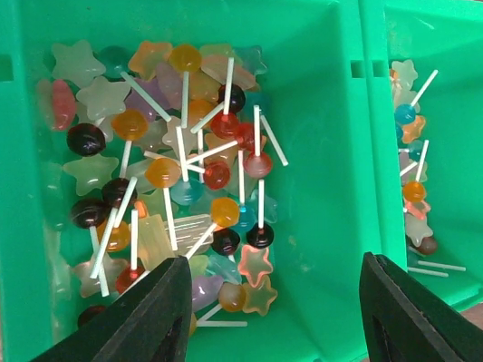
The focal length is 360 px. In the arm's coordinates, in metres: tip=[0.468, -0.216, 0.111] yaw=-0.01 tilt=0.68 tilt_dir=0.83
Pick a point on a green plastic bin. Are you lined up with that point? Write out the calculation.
Green plastic bin: at (330, 34)
Going straight down, the gripper lands at: (194, 229)
Error right in the picture ≈ 0.037 m
Error up in the picture ≈ 0.080 m
Picture right, in the arm's axes = (cos(yaw), sin(yaw)) = (cos(-0.01), sin(-0.01)) = (1.000, -0.010)
Picture up, in the arm's axes = (-sin(yaw), cos(yaw)) = (0.010, 1.000)
Move = error right * picture right + error up * picture up = 0.037 * (1.000, -0.010) + 0.080 * (0.010, 1.000) = (0.038, 0.080) m
Target = tip + move = (0.468, -0.216) + (0.038, 0.080) = (0.506, -0.136) m
Length of the move = sqrt(0.038^2 + 0.080^2) = 0.089 m
Lined up (within 0.02 m)? 0.089 >= 0.02, so no
